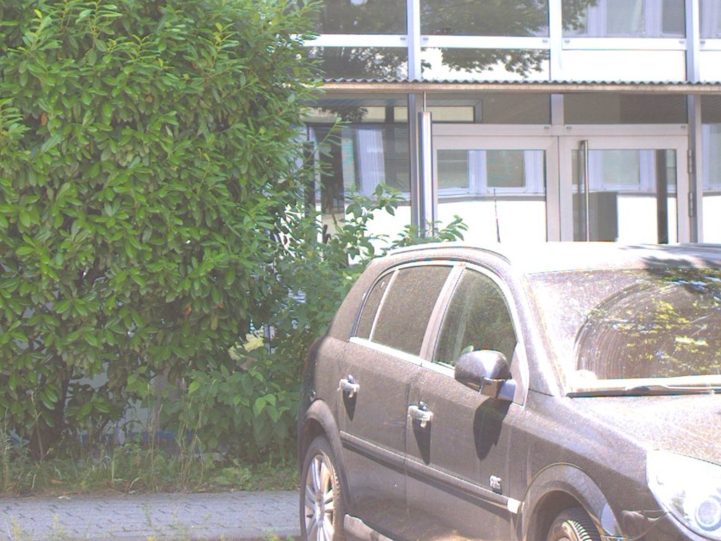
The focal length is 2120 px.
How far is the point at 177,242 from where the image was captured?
11963 millimetres

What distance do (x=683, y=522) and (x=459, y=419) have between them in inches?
69.9

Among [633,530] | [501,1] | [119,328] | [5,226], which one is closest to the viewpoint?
[633,530]

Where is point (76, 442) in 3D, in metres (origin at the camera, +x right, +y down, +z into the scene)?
(-1.77, 1.06, 13.11)

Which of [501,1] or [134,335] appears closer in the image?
[134,335]

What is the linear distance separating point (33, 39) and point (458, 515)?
4923mm

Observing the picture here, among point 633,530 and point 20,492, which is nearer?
point 633,530

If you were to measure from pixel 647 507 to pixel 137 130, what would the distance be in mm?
6218

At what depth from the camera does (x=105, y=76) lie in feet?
38.2

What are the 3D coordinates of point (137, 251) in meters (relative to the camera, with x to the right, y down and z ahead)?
(-1.25, -0.11, 11.82)

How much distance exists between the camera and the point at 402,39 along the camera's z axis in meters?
18.7

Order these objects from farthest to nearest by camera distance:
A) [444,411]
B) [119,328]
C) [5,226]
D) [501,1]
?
[501,1]
[119,328]
[5,226]
[444,411]

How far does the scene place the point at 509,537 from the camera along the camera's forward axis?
717 cm

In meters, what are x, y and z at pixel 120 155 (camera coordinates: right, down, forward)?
(-1.33, -0.63, 11.69)

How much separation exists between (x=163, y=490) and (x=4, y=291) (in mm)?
1422

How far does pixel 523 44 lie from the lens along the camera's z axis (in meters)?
19.1

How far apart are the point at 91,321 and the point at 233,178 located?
1.14 m

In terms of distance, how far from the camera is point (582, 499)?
21.1ft

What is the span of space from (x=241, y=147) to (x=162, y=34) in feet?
2.59

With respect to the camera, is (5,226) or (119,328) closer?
(5,226)

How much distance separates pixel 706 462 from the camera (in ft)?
21.0

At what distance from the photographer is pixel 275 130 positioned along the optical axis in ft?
41.4

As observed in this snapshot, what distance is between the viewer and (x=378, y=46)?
16523mm
